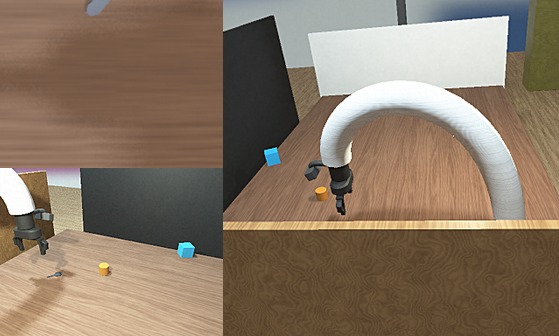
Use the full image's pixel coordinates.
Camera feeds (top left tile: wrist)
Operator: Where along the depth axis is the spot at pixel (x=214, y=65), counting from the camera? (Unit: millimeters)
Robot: 217
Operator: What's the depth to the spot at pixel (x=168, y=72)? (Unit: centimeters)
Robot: 21.6
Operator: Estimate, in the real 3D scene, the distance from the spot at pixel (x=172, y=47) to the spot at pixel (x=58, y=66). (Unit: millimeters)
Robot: 54
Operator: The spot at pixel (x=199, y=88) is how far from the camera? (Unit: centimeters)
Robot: 22.0
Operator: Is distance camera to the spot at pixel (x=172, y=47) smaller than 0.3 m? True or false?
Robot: True
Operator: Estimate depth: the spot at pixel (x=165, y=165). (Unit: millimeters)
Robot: 233
